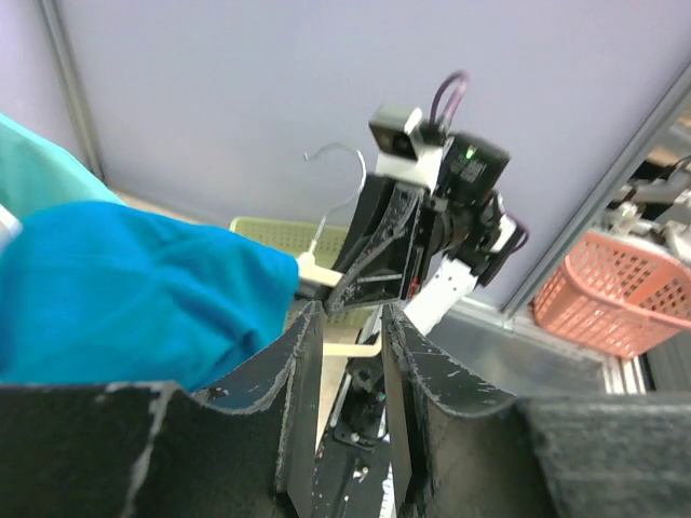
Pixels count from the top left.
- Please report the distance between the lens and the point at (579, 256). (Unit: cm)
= 90.8
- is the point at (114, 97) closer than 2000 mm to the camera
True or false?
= True.
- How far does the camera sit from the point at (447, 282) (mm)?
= 683
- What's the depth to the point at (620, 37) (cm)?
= 55.1
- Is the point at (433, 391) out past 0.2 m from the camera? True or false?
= False.
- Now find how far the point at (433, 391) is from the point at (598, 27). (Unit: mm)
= 659
